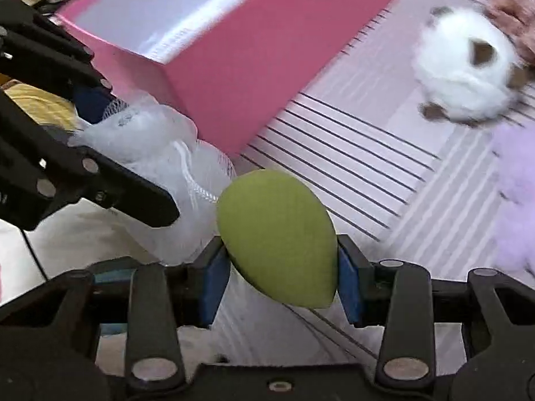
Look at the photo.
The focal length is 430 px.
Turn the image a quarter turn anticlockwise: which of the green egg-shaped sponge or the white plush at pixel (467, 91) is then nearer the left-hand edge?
The white plush
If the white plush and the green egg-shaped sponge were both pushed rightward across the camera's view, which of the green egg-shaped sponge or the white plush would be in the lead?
The white plush
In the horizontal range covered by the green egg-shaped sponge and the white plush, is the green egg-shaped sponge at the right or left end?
Left
